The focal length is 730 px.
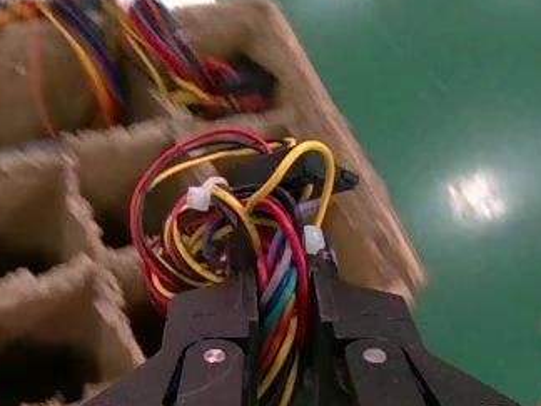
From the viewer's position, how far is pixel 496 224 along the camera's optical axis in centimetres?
187.9

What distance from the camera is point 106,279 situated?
0.448m

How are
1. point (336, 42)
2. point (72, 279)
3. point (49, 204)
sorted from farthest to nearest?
1. point (336, 42)
2. point (49, 204)
3. point (72, 279)

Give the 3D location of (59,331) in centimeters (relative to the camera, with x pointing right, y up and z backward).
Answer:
(-15.1, -9.2, -50.8)

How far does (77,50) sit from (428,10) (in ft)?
5.995

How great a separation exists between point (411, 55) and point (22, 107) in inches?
65.32

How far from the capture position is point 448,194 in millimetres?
1877

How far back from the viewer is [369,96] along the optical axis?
195.0 cm

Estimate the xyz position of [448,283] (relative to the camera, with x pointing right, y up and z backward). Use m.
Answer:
(0.421, -0.194, -1.750)

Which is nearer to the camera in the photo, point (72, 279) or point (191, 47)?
point (72, 279)

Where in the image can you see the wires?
(264, 268)

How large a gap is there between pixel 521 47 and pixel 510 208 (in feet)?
1.878

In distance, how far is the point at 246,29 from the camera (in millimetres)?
587

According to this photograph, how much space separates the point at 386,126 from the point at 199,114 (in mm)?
1412

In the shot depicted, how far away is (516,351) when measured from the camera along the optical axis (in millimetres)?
1718

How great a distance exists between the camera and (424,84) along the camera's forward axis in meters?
2.033

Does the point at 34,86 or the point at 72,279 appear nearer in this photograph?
the point at 72,279

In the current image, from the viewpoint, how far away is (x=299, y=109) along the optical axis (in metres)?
0.561
